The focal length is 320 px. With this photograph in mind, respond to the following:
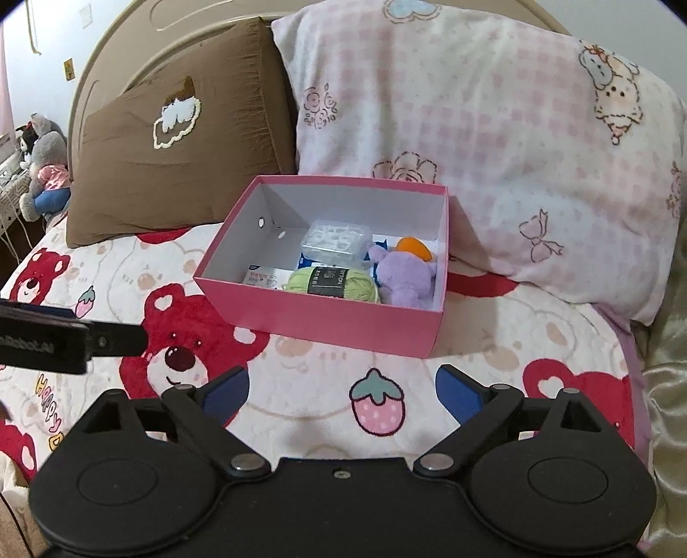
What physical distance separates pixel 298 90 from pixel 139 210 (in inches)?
15.37

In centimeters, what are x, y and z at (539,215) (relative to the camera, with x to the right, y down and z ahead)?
(26.3, -10.9, 35.7)

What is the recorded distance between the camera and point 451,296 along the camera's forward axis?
0.421 m

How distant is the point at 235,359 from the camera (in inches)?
15.64

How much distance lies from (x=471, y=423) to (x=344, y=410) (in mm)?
293

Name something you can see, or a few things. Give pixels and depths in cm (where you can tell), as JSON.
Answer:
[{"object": "box", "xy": [326, 316], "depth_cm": 34.0}, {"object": "red bear blanket", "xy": [185, 344], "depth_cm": 41.2}, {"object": "gold quilt", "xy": [666, 408]}, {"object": "brown pillow", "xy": [172, 159], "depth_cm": 48.6}, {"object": "pink checked pillow", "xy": [494, 150], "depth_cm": 35.4}]

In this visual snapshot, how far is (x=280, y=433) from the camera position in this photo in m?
0.334

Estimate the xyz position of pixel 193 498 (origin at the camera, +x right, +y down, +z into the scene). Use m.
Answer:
(-0.026, 0.035, 0.044)

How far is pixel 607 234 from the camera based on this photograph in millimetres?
315

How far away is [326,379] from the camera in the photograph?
37.2 cm

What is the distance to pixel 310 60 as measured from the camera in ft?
1.198

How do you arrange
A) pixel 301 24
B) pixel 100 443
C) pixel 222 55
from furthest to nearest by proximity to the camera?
1. pixel 222 55
2. pixel 301 24
3. pixel 100 443

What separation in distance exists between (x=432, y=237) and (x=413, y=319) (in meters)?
0.213

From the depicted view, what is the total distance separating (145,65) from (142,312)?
56.6 cm

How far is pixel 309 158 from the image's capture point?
1.564ft

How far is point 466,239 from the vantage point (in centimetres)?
42.7

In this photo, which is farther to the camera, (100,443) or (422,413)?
(422,413)

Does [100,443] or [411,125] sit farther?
[411,125]
